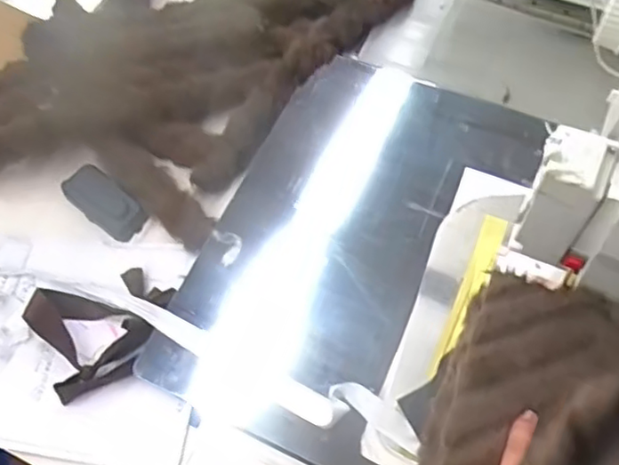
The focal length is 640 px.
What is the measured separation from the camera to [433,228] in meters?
0.69

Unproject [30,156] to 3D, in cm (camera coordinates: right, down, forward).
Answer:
(-33.3, -9.1, 77.1)

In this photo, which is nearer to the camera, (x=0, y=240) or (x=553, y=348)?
(x=553, y=348)

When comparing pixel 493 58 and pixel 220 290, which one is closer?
pixel 220 290

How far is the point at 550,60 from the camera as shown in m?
0.79

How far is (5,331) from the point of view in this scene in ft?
2.23

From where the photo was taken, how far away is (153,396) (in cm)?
64.5

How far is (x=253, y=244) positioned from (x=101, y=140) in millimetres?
253

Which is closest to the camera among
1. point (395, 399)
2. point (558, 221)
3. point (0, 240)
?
point (558, 221)

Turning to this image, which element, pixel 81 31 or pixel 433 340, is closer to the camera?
pixel 433 340

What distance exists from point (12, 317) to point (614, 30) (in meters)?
0.65

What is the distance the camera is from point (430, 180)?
717mm

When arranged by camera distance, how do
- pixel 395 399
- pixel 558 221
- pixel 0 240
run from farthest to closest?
1. pixel 0 240
2. pixel 395 399
3. pixel 558 221

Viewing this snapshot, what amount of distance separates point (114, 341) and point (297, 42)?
0.40 meters

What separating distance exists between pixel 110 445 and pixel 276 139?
376 millimetres

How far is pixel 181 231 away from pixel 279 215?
0.11 m

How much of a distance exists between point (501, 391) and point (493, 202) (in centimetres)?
27.7

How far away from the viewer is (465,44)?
82.5 centimetres

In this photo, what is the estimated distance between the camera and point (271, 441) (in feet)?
2.05

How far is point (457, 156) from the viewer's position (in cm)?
72.6

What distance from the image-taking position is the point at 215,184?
2.412ft

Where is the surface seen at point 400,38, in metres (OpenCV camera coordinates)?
(0.117, -0.248, 0.822)

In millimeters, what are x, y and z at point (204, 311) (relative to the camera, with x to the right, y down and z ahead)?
(-110, 83, 673)
